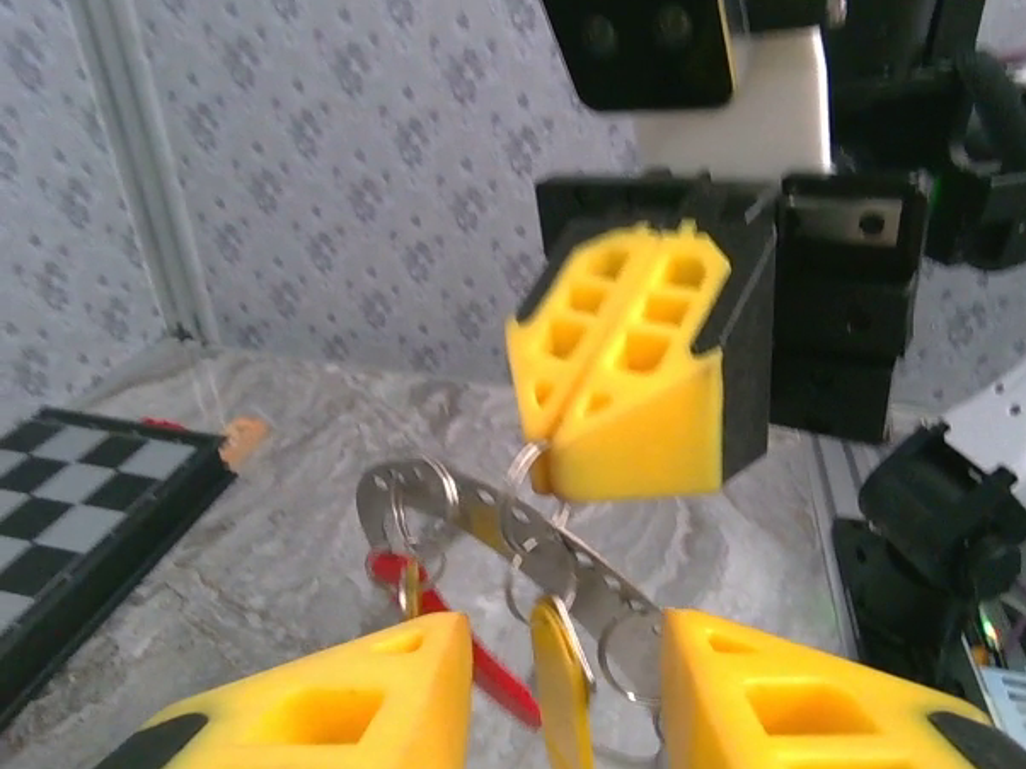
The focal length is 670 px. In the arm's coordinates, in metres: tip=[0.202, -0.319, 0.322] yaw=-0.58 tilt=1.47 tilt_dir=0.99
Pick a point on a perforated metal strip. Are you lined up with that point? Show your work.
Perforated metal strip: at (570, 560)
Going straight down, the gripper lands: below the image
Offset right in the image ≈ 0.002 m
Offset up in the image ≈ 0.030 m
Image right, in the arm's axes = (cos(yaw), sin(yaw)) = (cos(-0.58), sin(-0.58)) = (0.836, -0.548)
Image up, in the arm's axes = (-sin(yaw), cos(yaw)) = (0.548, 0.836)
Move = offset right × image right + offset up × image up = 0.002 × (0.836, -0.548) + 0.030 × (0.548, 0.836) = (0.018, 0.024) m
Target = tip + move = (0.202, -0.319) + (0.018, 0.024) = (0.220, -0.295) m
Distance to move = √(0.018² + 0.024²) = 0.030 m
Lined up (within 0.02 m)? 0.030 ≥ 0.02, so no
